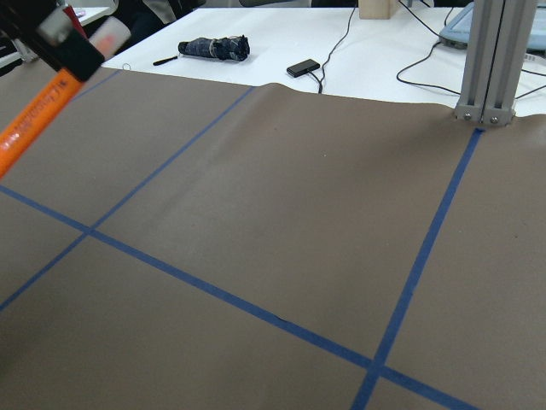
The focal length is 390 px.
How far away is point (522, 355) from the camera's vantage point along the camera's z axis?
31.3cm

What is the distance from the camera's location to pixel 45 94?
0.233 metres

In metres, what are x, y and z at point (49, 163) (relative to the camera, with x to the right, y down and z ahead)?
(-0.388, -0.069, 0.683)

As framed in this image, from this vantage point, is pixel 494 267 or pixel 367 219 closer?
pixel 494 267

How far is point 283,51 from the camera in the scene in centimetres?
110.7

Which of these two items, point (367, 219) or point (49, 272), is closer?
point (367, 219)

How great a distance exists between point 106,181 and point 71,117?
0.944 ft

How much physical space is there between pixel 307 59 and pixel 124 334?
2.791 feet

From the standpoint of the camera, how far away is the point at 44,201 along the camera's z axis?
60.3 cm

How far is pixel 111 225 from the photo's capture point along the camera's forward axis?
0.530 m

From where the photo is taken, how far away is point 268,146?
1.943 feet

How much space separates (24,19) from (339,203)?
1.164 feet

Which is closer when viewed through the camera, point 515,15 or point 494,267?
point 494,267

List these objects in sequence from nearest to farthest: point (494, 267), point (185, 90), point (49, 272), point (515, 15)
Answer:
point (494, 267) < point (515, 15) < point (49, 272) < point (185, 90)

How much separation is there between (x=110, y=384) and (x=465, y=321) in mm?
325

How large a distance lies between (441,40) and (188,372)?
3.129 ft

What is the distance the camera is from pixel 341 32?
112.2 centimetres

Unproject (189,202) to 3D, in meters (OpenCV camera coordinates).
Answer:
(-0.113, -0.002, 0.533)

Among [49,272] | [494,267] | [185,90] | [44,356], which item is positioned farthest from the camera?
[185,90]

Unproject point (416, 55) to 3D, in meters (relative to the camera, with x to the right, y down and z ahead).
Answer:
(0.342, -0.354, 0.937)

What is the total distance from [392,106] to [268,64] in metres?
0.550

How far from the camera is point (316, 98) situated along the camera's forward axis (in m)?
0.667

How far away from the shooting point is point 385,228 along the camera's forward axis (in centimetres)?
43.4
